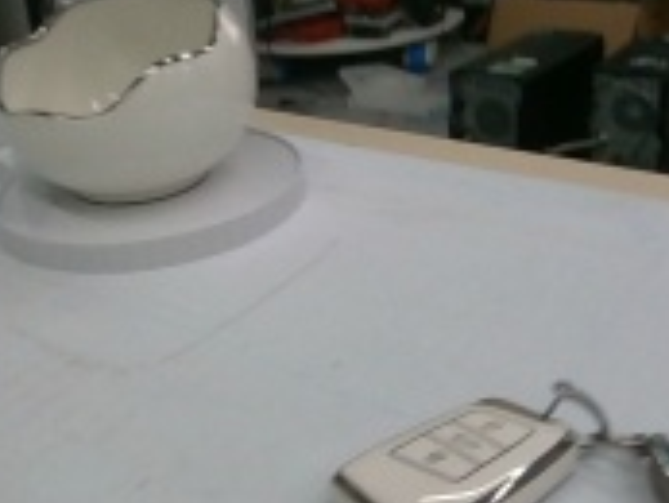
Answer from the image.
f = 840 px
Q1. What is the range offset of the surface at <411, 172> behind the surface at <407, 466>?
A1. 9.1 in.

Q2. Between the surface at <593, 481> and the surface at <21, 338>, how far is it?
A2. 8.8 in.

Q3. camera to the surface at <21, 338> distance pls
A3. 13.4 in.

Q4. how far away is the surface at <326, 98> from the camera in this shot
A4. 113.3 in.

